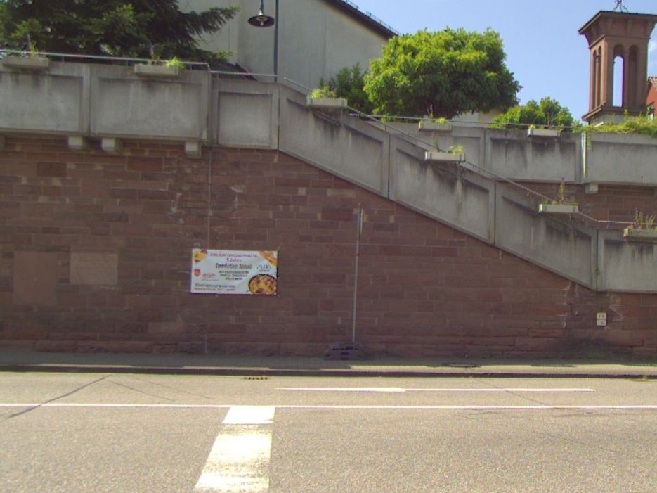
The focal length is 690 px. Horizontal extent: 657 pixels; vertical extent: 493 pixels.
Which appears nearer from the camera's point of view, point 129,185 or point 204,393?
point 204,393

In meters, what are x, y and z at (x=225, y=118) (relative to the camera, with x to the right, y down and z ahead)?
(-2.03, -2.45, 14.22)

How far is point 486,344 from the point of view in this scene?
14450 mm

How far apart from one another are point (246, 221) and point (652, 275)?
28.9ft

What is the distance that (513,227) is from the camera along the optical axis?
47.3ft

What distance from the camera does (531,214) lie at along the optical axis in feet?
47.5

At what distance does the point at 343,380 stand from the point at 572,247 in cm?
641

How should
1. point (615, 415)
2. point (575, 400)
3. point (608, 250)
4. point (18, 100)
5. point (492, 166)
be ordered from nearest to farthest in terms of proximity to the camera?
point (615, 415) < point (575, 400) < point (18, 100) < point (608, 250) < point (492, 166)

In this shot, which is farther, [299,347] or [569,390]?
[299,347]

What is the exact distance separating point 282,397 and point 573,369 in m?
6.41

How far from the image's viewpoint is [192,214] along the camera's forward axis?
14144mm

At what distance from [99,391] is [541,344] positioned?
9359mm

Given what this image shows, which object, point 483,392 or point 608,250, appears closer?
point 483,392

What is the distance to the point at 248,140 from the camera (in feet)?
46.6

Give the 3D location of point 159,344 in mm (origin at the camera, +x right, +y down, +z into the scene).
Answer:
(-3364, 1900, 14018)

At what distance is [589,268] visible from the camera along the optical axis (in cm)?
1457

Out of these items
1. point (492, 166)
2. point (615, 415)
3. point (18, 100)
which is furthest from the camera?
point (492, 166)

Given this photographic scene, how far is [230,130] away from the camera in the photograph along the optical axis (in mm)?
14174

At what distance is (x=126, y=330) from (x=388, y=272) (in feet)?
17.7

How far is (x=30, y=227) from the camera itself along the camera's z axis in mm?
13976

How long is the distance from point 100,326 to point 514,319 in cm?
848

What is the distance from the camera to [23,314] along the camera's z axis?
13.8m

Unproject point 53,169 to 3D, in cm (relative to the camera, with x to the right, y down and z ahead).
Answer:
(-534, -143, 1404)
